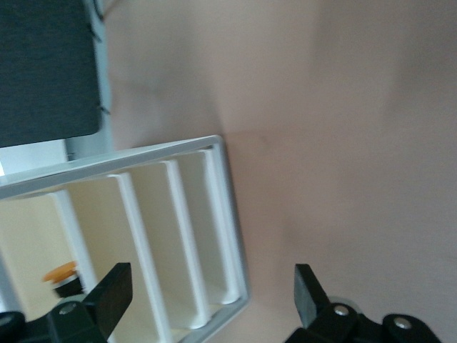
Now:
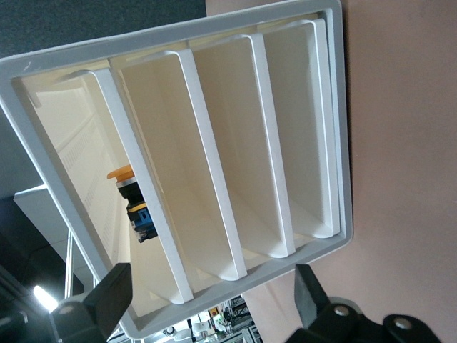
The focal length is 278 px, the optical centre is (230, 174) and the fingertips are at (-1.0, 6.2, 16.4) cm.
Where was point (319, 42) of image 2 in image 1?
[211, 163]
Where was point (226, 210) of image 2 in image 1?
[156, 291]
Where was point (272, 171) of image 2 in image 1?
[186, 256]
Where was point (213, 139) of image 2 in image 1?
[144, 235]
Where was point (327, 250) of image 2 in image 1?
[234, 312]
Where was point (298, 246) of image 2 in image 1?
[212, 314]
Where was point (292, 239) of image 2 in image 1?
[206, 308]
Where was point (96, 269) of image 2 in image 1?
out of view
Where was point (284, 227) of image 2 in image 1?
[200, 299]
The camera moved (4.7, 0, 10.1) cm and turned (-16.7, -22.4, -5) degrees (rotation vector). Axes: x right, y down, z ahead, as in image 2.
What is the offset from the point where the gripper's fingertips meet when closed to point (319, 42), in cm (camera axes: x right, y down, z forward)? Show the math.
In image 1: (211, 163)
Lens distortion: small
Corrected for the turn = (211, 163) rotated by (16.7, 22.4, 5) degrees = (331, 78)
Shift in y = 78 - 42 = 36 px
Pixels from centre = 78 - 174 = -96 px
Depth = (focal length · move down - pixels from centre · move ahead) / shift = (278 · 0 - (-96) · 10.1) / 36 = (0 - (-969.6)) / 36 = 969.6 / 36 = 26.9 cm
Right of the camera ≈ 8.7 cm
Down from the camera ≈ -12.9 cm
Offset = (right, down, depth) - fingertips = (8.7, -12.9, 26.9) - (-1.0, 6.2, 16.4) = (9.7, -19.1, 10.5) cm
Would closing now pinch that exact spot? no
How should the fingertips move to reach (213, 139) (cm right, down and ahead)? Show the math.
In image 1: (144, 235)
Lens distortion: small
Corrected for the turn = (144, 235) rotated by (16.7, 22.4, 5) degrees = (255, 149)
Shift in x = 255 - 213 = 42 px
Pixels from centre = 255 - 230 = 25 px
Depth = (focal length · move right - pixels from centre · move ahead) / shift = (278 · 4.7 - 25 · 10.1) / 42 = (1306.6 - 252.5) / 42 = 1054.1 / 42 = 25.1 cm
Right of the camera = (x - centre x) · depth / focal length = (213 - 230) · 25.1 / 278 = -1.5 cm
Down from the camera = (y - centre y) · depth / focal length = (139 - 174) · 25.1 / 278 = -3.2 cm
Offset = (right, down, depth) - fingertips = (-1.5, -3.2, 25.1) - (-1.0, 6.2, 16.4) = (-0.5, -9.4, 8.7) cm
Would closing now pinch that exact spot? no
